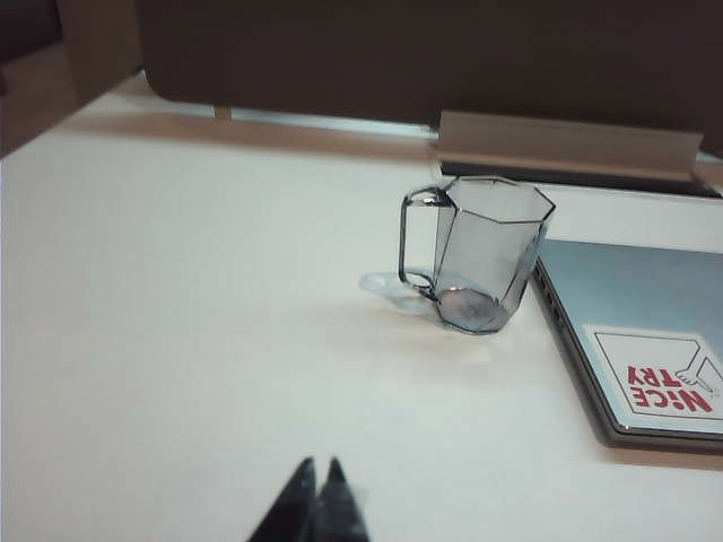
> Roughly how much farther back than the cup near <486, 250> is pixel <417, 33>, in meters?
0.328 m
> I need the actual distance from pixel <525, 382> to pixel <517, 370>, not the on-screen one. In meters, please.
0.012 m
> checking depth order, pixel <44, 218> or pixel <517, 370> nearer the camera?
pixel <517, 370>
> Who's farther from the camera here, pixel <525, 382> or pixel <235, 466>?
pixel <525, 382>
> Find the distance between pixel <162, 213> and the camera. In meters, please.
0.524 m
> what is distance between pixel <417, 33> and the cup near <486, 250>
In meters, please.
0.446 m
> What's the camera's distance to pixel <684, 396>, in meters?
0.332 m
